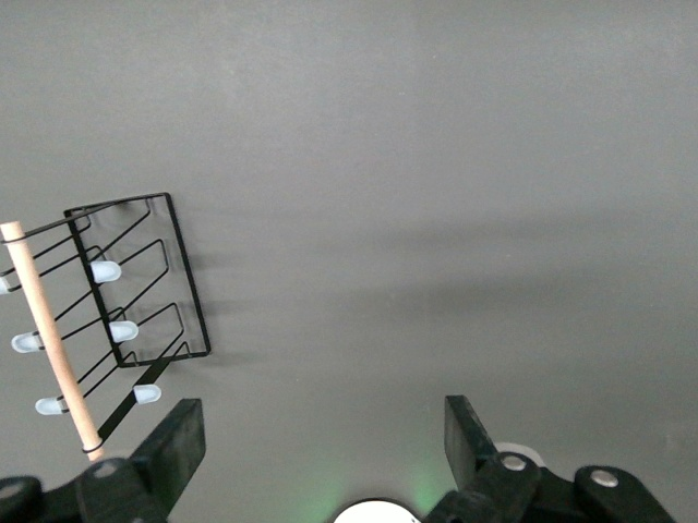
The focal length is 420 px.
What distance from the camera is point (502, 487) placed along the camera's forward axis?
0.096m

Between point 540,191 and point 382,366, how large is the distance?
1.013ft

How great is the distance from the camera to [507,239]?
53.5 centimetres

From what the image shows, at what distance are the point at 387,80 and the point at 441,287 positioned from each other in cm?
26.3

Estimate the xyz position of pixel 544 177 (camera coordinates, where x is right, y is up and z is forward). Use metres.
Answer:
(0.234, 0.109, 0.512)

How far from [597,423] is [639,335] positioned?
5.77 inches

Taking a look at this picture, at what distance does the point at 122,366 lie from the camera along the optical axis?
592mm

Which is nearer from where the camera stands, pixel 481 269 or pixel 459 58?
pixel 459 58

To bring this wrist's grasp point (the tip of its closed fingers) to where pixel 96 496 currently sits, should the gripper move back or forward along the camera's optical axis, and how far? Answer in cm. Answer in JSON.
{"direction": "back", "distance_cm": 6.9}

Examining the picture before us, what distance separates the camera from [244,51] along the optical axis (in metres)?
0.474

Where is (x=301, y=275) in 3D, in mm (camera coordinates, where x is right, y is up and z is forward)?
(-66, -12, 552)

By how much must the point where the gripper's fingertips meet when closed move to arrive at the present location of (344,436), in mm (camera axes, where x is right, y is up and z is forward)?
(-2, -190, 461)

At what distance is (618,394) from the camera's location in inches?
23.61

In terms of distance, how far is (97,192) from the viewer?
0.523 metres

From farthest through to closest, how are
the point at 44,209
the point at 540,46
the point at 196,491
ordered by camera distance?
the point at 196,491 > the point at 44,209 > the point at 540,46

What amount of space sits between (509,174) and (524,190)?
0.088 feet

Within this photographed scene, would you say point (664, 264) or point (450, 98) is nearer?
point (450, 98)

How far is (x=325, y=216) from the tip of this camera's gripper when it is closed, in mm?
386

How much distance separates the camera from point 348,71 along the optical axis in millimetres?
479

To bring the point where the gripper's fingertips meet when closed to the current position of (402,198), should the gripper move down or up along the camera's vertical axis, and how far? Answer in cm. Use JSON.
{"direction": "up", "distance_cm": 14.5}

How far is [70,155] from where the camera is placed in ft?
1.672

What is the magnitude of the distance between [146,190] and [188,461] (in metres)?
0.462

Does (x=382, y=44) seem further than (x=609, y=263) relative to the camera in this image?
No

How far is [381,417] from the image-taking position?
24.20 inches

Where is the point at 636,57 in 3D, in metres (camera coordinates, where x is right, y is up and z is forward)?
(0.320, 0.236, 0.472)

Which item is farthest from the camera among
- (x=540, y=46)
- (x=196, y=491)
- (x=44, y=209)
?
(x=196, y=491)

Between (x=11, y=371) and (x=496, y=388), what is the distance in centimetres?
69.2
